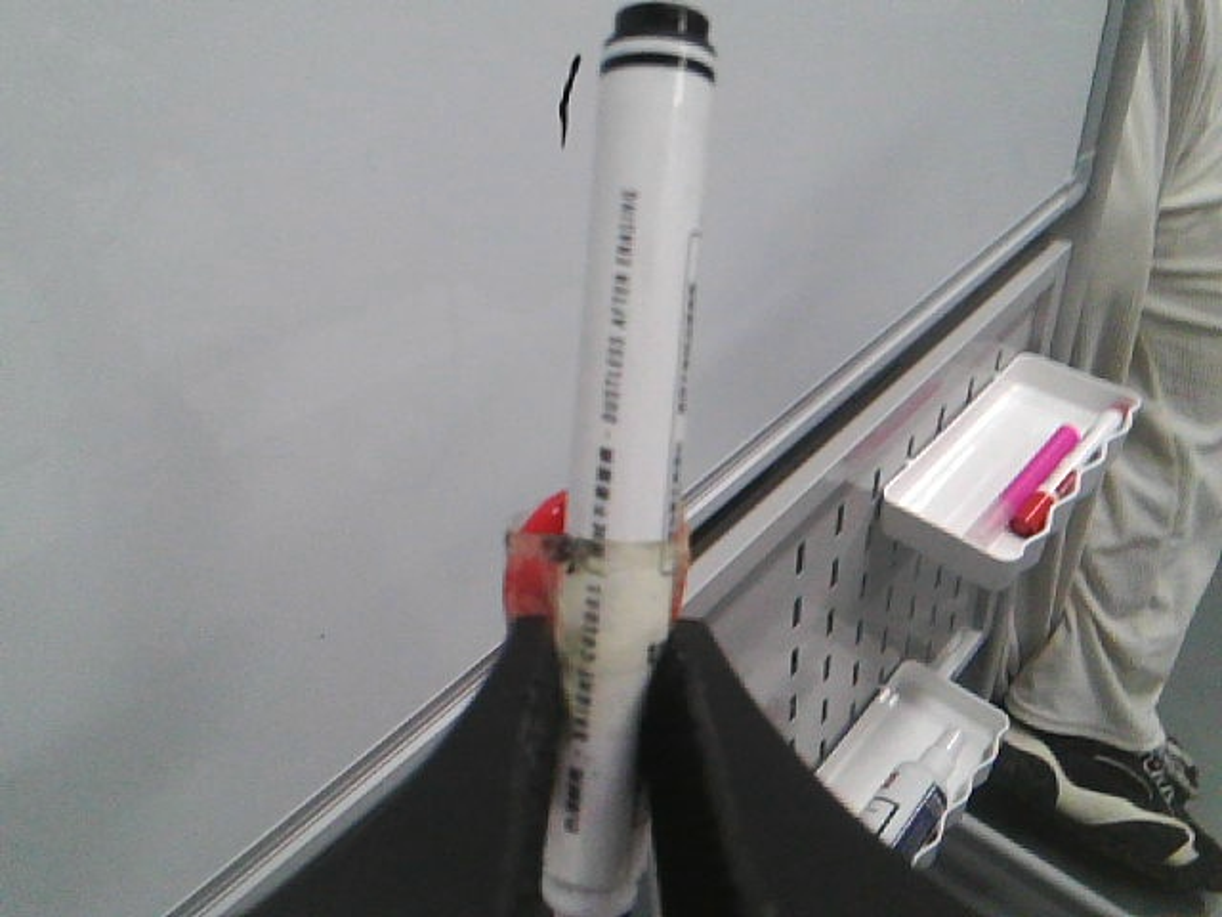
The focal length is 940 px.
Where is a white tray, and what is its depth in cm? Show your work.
Location: (936, 501)
Edge pixels: (955, 420), (1070, 510)
Size in the image = √((1070 - 955)² + (510 - 420)²) = 146 px
Real size ≈ 9.1 cm
Depth = focal length × real size / size in the image = 940 × 9.1 / 146 = 58.6 cm
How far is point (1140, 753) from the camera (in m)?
1.061
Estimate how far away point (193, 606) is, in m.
0.234
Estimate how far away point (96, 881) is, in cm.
24.2
